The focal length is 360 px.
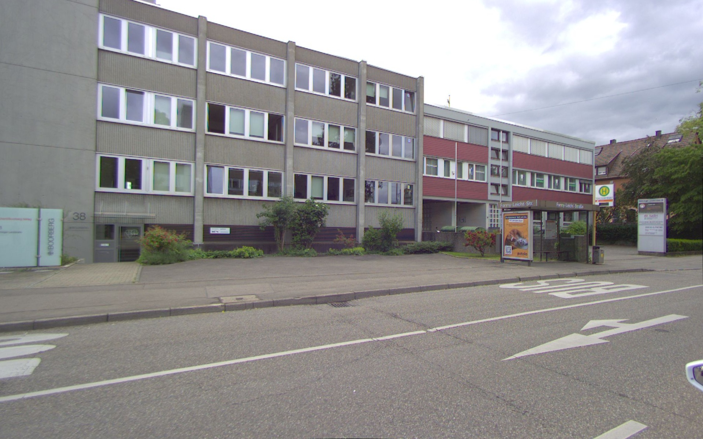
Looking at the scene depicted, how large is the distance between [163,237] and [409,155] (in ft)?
59.4

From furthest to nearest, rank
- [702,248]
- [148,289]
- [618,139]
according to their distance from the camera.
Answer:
[618,139], [702,248], [148,289]

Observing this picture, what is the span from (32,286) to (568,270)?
15.7m

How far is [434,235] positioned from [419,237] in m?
1.44

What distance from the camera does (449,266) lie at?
12616 mm

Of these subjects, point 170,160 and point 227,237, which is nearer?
point 170,160

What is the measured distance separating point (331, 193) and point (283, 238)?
23.5 ft

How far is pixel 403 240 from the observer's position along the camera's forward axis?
25099mm

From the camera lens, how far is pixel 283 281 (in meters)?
9.45

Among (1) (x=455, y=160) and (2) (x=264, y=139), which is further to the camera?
(1) (x=455, y=160)

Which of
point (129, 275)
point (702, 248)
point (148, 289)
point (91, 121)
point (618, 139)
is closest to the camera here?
point (148, 289)

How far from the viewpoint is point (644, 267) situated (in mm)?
14764

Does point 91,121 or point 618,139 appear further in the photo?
point 618,139

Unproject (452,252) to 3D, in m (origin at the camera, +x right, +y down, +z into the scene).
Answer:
(5.44, 1.61, 19.94)

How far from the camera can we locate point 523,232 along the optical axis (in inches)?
565

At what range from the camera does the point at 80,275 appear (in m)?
9.71

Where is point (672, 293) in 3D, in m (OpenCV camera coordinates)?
(7.90, 1.70, 8.94)

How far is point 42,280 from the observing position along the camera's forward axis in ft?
29.4

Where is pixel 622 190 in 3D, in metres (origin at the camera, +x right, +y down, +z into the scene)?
(26.07, -2.92, 34.96)

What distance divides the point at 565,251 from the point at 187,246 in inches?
698

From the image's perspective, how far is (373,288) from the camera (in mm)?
9107

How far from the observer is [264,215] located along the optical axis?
2085 cm

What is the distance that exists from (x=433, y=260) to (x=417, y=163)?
40.4ft
